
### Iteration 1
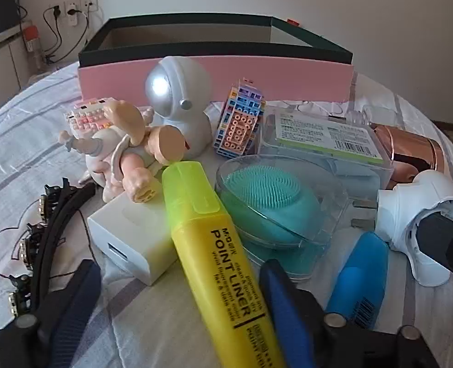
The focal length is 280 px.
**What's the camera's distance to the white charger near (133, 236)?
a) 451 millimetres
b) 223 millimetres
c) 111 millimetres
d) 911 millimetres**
c)


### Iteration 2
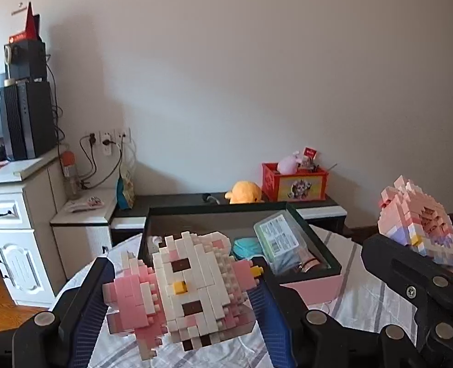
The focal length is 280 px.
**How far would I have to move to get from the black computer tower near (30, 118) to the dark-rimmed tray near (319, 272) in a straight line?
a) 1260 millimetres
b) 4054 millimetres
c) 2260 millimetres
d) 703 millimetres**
a)


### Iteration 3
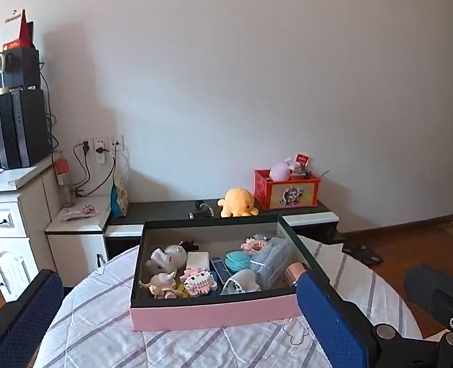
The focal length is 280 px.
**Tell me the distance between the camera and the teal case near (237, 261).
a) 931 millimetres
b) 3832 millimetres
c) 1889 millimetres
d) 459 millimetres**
d)


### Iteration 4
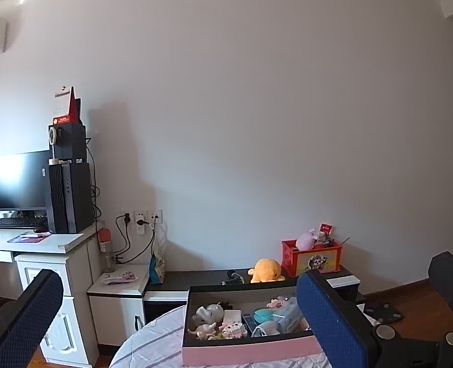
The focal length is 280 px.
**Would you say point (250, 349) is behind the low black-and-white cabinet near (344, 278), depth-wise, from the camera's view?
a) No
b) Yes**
a)

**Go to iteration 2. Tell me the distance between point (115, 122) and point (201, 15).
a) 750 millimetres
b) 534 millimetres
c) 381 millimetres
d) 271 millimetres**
a)

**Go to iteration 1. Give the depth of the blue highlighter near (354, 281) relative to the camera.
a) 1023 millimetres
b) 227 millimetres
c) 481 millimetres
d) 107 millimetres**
d)

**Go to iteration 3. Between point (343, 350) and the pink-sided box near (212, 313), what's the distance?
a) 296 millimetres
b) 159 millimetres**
a)

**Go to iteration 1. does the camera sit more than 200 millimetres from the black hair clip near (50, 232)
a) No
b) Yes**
a)

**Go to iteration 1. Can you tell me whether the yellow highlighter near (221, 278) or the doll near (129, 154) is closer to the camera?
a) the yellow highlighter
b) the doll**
a)

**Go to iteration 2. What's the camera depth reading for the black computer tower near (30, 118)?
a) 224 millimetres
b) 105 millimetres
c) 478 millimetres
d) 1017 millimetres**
d)

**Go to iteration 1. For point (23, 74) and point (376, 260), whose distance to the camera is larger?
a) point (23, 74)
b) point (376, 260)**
a)

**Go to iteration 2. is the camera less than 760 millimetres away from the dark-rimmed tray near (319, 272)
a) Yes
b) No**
a)

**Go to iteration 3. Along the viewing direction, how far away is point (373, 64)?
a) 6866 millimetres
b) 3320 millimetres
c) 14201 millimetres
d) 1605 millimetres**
d)

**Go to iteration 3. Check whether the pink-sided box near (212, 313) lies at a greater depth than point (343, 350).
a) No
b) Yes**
b)

